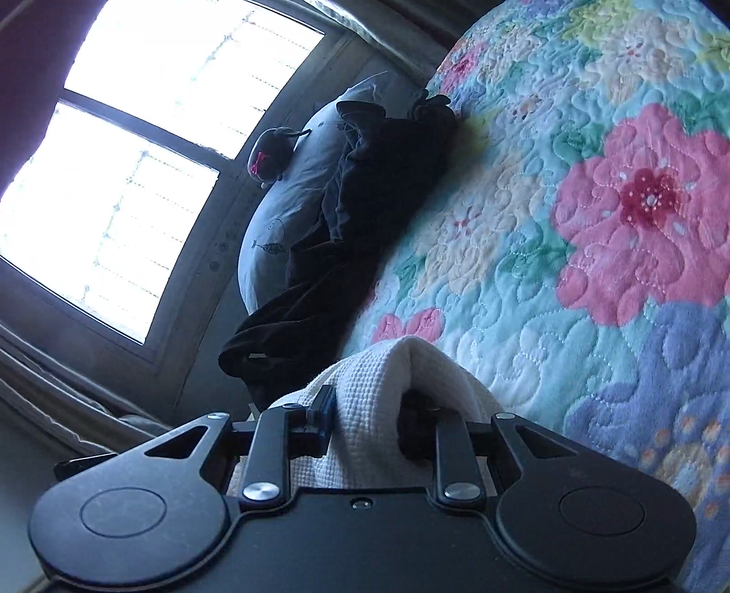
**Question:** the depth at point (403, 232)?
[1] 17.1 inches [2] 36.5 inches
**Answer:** [1] 17.1 inches

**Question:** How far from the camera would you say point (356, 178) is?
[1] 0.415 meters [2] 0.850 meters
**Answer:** [1] 0.415 meters

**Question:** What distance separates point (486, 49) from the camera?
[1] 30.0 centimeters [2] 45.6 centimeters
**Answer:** [2] 45.6 centimeters

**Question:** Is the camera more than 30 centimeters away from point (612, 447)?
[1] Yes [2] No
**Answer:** [2] No

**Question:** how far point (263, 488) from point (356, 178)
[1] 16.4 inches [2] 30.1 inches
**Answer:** [1] 16.4 inches

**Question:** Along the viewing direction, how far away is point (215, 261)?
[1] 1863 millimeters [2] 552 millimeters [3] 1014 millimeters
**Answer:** [3] 1014 millimeters

